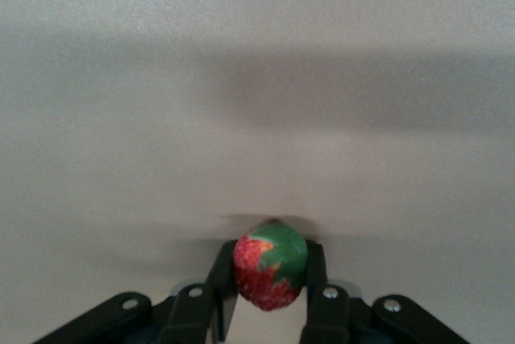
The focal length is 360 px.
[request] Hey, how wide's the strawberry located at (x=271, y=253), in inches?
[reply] Measured across, the strawberry located at (x=271, y=253) comes to 1.1 inches.
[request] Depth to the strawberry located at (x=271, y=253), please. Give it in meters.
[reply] The strawberry located at (x=271, y=253) is at a depth of 0.133 meters.
